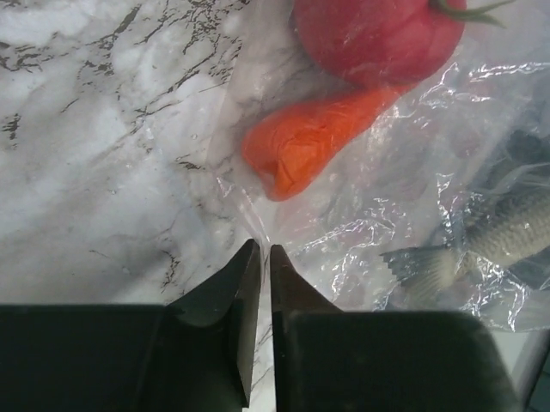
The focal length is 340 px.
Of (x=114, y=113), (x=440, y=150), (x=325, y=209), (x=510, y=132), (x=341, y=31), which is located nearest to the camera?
(x=114, y=113)

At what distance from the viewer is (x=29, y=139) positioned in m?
0.107

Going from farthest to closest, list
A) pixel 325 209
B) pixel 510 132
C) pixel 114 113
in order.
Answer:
pixel 510 132
pixel 325 209
pixel 114 113

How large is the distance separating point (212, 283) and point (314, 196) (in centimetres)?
12.8

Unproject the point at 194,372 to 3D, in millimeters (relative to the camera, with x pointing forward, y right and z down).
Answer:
(44, -11, 21)

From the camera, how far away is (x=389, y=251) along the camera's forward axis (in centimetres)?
25.9

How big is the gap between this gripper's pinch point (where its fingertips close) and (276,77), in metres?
0.088

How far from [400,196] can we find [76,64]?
21.7 cm

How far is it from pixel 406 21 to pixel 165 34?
104 mm

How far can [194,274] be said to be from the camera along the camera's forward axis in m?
0.170

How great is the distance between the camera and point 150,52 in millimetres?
125

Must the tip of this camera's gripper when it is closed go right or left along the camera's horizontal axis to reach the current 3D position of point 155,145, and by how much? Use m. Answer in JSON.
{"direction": "left", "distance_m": 0.043}

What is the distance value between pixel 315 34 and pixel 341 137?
51mm

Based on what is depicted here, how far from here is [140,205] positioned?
139mm

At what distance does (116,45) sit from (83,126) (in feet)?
0.100

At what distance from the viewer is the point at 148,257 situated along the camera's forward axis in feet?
0.487

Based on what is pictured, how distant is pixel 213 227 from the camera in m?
0.169

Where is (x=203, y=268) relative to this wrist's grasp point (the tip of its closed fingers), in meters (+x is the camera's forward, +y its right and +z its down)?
(0.023, -0.032, 0.011)

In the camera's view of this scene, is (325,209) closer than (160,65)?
No

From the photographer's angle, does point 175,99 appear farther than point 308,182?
No

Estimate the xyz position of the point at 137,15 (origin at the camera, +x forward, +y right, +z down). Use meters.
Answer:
(0.118, -0.050, -0.069)

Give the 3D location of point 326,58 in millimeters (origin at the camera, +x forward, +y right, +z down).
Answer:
(169, 25, -76)

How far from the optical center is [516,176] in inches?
11.06

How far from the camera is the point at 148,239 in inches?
5.75

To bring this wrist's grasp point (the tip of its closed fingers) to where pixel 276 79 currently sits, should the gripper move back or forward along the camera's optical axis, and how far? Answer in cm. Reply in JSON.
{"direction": "forward", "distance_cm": 2.0}

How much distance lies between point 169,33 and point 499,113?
0.263 m

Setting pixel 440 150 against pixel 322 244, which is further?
pixel 440 150
